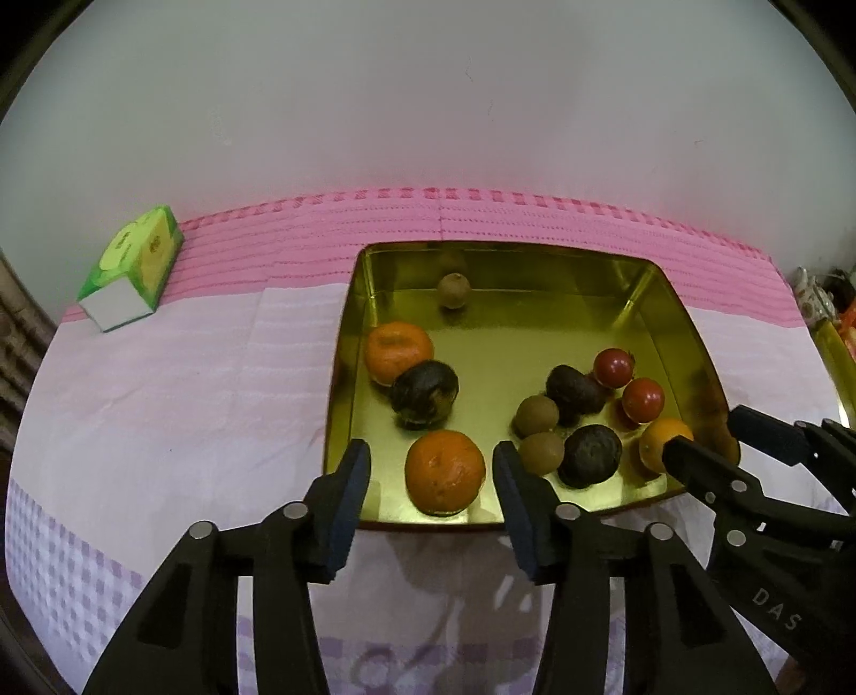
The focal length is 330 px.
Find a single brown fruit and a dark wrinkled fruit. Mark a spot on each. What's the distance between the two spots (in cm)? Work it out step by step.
Single brown fruit: pixel (453, 290), depth ≈ 22.9 cm
Dark wrinkled fruit: pixel (423, 393), depth ≈ 16.8 cm
Offset in the image plane ≈ 7.0 cm
Depth offset = 22.9 − 16.8 = 6.1 cm
Distance = √(offset in the image plane² + depth offset²) = √(7.0² + 6.1²) = 9.3 cm
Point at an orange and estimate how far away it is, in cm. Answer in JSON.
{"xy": [444, 471], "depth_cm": 14.7}
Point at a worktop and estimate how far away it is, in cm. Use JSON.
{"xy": [161, 428], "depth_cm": 18.5}
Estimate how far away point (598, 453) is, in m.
0.160
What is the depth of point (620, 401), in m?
0.203
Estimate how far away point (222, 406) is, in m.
0.198
